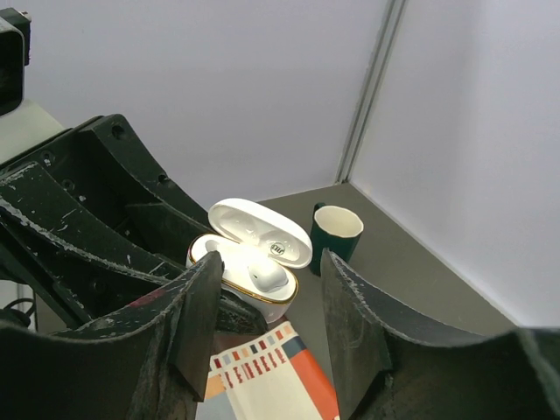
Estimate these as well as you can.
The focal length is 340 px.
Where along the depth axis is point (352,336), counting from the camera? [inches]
around 3.5in
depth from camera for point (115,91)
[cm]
around 54.0cm
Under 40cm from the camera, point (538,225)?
no
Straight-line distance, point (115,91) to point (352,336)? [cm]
around 57.7cm
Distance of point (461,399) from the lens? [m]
around 0.044m
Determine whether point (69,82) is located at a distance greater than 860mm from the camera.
no
